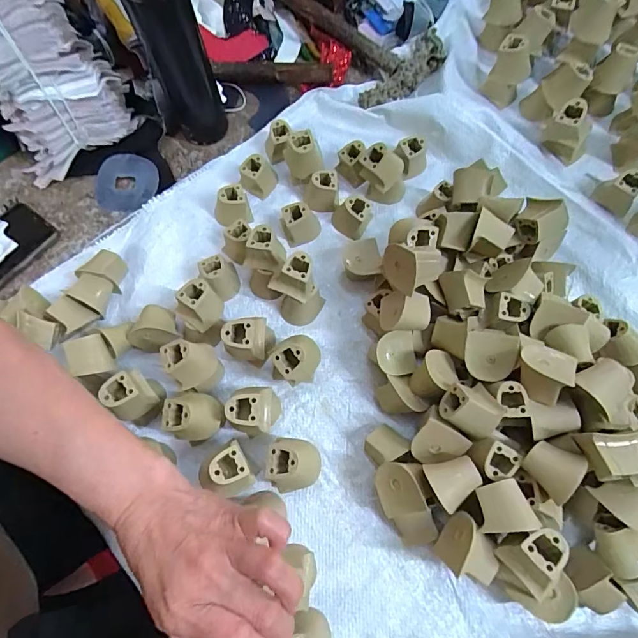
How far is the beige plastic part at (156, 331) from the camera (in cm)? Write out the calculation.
Edges: (127, 335), (180, 335)
True size ~ 5.7 cm
Apparent size = 180 - 127 = 53 px
Focal length ~ 420 px
Depth = focal length * true size / apparent size = 420 * 5.7 / 53 = 45.2 cm
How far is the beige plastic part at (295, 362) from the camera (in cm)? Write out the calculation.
Edges: (269, 358), (320, 358)
True size ~ 5.2 cm
Apparent size = 320 - 269 = 51 px
Depth = focal length * true size / apparent size = 420 * 5.2 / 51 = 42.8 cm
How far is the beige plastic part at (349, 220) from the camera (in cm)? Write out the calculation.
Edges: (363, 197), (341, 234)
True size ~ 5.1 cm
Apparent size = sqrt((363 - 341)**2 + (234 - 197)**2) = 43 px
Depth = focal length * true size / apparent size = 420 * 5.1 / 43 = 49.8 cm
